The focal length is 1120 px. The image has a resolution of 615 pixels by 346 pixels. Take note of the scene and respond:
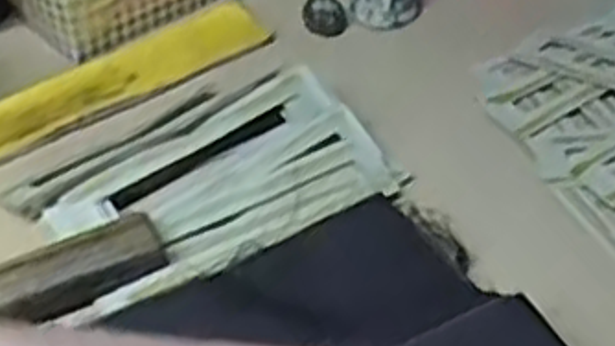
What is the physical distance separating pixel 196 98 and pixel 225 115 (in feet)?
0.184

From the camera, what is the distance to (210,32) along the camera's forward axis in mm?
728

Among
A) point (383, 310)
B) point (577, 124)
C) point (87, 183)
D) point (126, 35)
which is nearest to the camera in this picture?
point (383, 310)

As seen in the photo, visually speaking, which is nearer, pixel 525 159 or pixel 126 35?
pixel 525 159

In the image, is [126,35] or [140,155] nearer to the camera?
[140,155]

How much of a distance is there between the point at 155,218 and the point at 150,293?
42mm

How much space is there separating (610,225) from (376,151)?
0.427ft

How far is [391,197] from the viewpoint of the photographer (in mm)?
605

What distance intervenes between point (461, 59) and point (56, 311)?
31.3 centimetres

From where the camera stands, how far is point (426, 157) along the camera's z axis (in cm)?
64.1

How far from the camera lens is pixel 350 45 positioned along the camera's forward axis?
0.748 metres

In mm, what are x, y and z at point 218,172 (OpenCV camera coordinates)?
(-47, 0, 590)

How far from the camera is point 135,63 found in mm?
697

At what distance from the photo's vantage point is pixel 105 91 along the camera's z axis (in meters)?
0.680

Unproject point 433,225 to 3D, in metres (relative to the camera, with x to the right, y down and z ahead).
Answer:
(0.064, 0.027, 0.568)

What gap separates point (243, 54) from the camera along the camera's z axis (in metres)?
0.717

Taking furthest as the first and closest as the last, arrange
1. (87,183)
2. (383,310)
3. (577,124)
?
(577,124), (87,183), (383,310)

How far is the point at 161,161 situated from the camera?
1.998 feet

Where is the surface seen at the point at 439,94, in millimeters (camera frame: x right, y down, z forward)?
(80, -47, 683)

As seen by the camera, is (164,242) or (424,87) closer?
(164,242)

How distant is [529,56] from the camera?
0.705 m

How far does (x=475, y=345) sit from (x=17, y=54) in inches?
14.51

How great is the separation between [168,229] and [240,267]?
0.157 feet
